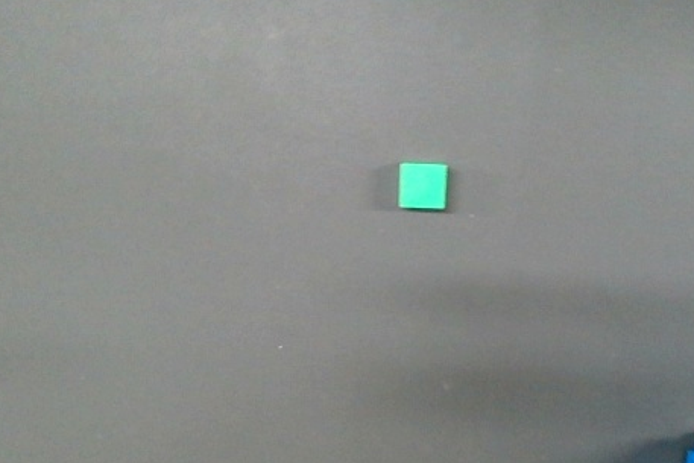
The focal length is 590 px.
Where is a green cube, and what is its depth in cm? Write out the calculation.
Position in the image: (422, 181)
Opposite edges: (400, 185), (447, 188)
Apparent size = sqrt((447 - 400)^2 + (188 - 185)^2) = 47 px
True size ≈ 3.8 cm
Depth = focal length * true size / apparent size = 590 * 3.8 / 47 = 47.7 cm
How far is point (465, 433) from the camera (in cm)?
56.3
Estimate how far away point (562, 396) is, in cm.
55.3
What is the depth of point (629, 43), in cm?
47.3
